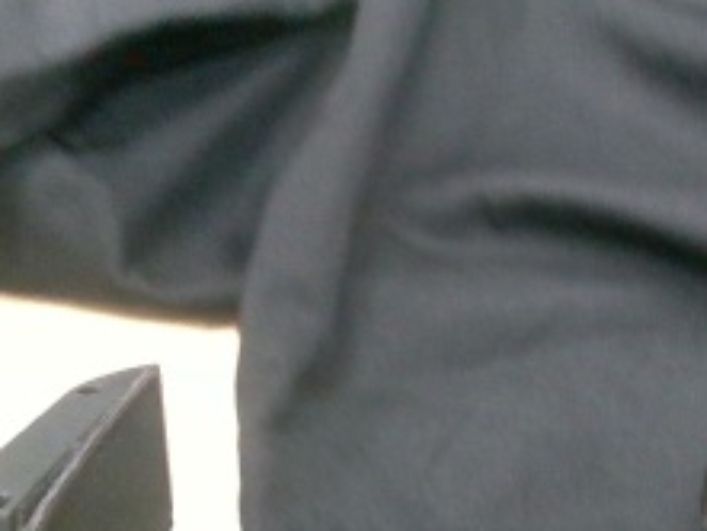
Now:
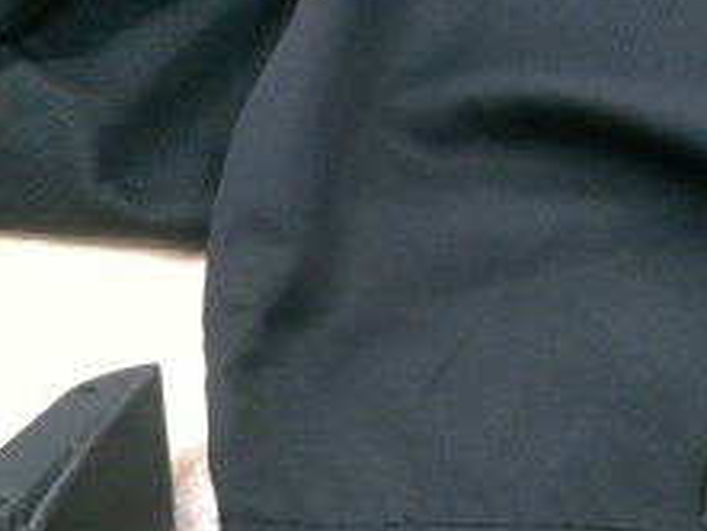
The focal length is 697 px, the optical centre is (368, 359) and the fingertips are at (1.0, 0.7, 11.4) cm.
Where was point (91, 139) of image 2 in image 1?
[117, 224]
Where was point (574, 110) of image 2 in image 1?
[573, 204]
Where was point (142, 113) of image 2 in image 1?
[165, 204]
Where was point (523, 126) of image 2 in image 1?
[525, 219]
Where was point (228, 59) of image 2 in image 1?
[242, 162]
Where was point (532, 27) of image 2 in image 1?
[526, 138]
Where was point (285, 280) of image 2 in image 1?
[313, 345]
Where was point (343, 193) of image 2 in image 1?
[354, 269]
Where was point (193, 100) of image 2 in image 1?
[211, 195]
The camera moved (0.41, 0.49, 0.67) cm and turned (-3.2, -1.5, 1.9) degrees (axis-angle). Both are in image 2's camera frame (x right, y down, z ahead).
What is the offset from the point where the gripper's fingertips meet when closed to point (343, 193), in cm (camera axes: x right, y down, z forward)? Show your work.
Match in image 1: (354, 269)
Lens distortion: small
Without the rotation = (354, 269) rotated by (3.2, 1.5, -1.9) degrees = (369, 229)
Shift in y = 229 − 193 = 36 px
Pixels from centre = 229 − 359 = -130 px
Depth = (focal length × move down − pixels from centre × move ahead) ÷ shift = (697 × 0.49 − (-130) × 0.67) ÷ 36 = (341.53 − (-87.1)) ÷ 36 = 428.63 ÷ 36 = 11.9 cm
Right of the camera = (x − centre x) × depth ÷ focal length = (343 − 368) × 11.9 ÷ 697 = -0.4 cm
Down from the camera = (y − centre y) × depth ÷ focal length = (193 − 359) × 11.9 ÷ 697 = -2.8 cm
Offset = (right, down, depth) − fingertips = (-0.4, -2.8, 11.9) − (1.0, 0.7, 11.4) = (-1.4, -3.5, 0.5) cm
Between the fingers? no
